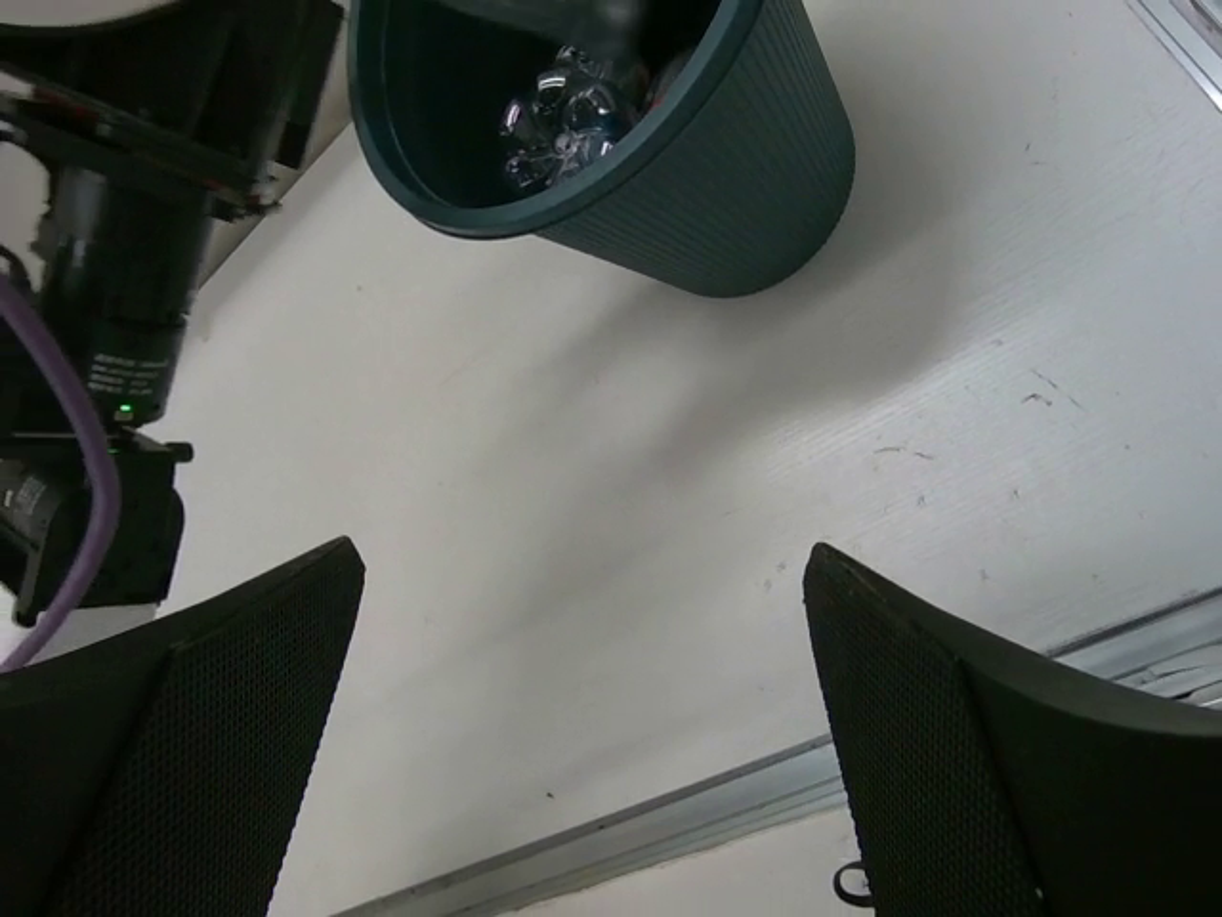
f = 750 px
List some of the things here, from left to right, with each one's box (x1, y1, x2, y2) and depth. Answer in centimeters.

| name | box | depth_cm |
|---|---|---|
| dark green trash bin | [349, 0, 855, 296] | 36.0 |
| clear plastic bottle | [500, 46, 649, 195] | 34.8 |

